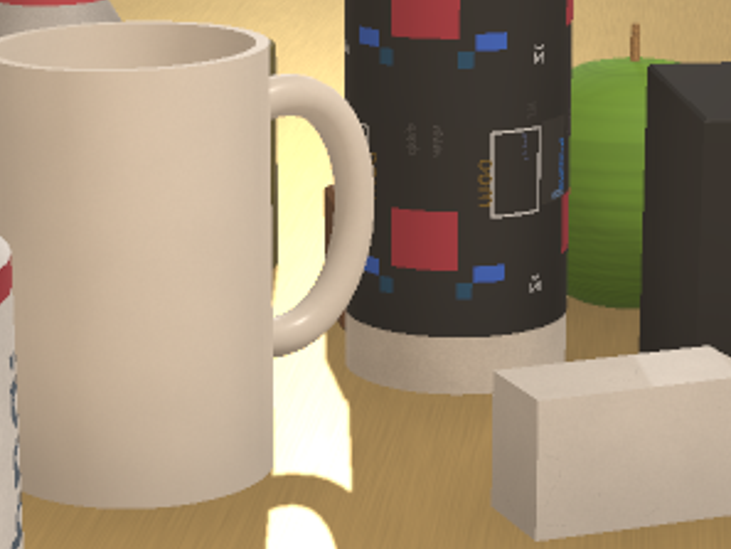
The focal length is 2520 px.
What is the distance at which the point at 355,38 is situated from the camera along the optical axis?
637 mm

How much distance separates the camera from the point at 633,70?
0.701 meters

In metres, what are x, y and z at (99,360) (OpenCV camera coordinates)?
(-0.058, 0.019, 0.554)

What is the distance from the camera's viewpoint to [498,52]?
623 mm

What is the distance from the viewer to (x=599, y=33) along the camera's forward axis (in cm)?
116.1

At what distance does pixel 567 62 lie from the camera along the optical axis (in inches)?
25.26

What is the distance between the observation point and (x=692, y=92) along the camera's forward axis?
2.006ft

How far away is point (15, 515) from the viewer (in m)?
0.436

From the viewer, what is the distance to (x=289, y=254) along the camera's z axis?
2.561 feet
